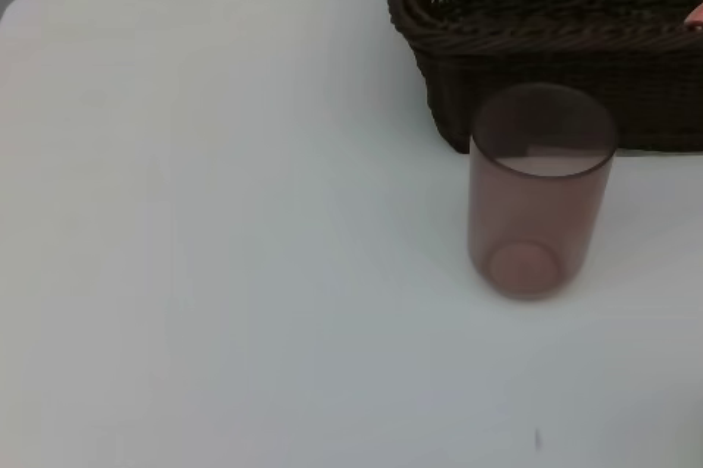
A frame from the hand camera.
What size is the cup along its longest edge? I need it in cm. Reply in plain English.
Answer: From one end to the other, the cup is roughly 11.1 centimetres.
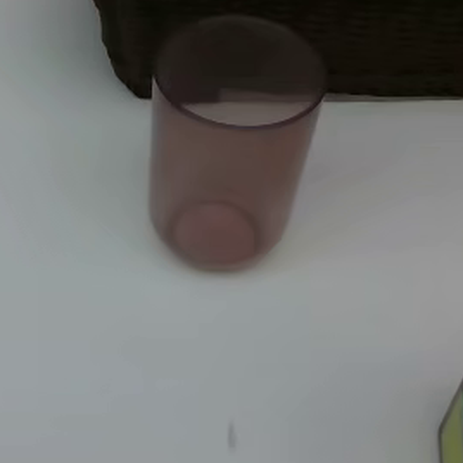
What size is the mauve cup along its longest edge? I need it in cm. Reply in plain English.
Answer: From one end to the other, the mauve cup is roughly 11.0 centimetres.
